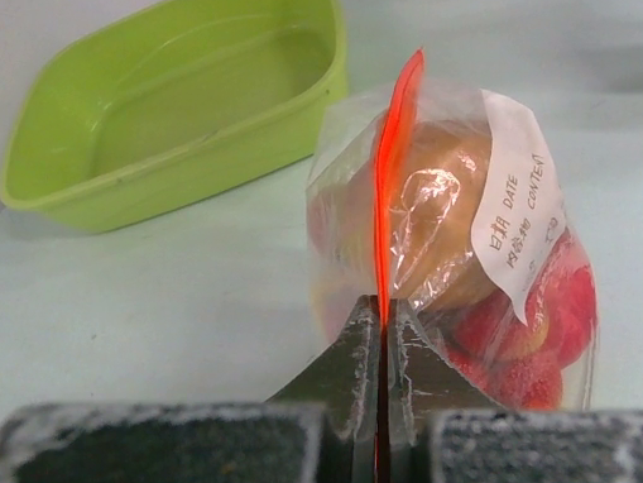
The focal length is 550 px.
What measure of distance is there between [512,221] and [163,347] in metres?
0.35

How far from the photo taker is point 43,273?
0.57 meters

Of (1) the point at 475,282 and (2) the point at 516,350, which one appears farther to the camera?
(2) the point at 516,350

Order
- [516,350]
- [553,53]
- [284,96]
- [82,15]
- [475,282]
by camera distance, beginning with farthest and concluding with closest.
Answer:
1. [82,15]
2. [284,96]
3. [553,53]
4. [516,350]
5. [475,282]

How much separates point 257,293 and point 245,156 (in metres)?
0.13

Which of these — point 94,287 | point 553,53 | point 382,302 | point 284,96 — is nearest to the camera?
point 382,302

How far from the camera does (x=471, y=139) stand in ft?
0.61

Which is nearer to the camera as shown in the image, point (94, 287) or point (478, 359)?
point (478, 359)

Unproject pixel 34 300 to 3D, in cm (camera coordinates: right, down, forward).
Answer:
(-27.0, 5.6, 55.6)

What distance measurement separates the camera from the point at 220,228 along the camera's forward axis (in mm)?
518

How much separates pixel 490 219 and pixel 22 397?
1.503 feet

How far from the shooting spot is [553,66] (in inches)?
18.69

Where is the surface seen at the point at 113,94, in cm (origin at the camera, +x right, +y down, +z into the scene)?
(-25.0, -17.9, 69.8)

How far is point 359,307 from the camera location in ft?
0.44

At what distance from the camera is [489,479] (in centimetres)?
3.0

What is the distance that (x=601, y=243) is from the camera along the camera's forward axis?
362 millimetres

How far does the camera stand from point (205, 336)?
1.479 feet

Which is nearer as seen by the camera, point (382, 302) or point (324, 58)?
point (382, 302)

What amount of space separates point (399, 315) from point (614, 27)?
0.48 m

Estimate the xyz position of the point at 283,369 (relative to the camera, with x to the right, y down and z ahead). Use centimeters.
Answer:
(-2.6, 9.4, 40.5)

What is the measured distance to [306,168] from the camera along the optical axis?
0.52 meters

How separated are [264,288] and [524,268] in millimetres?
298

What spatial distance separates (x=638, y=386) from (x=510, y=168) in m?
0.20
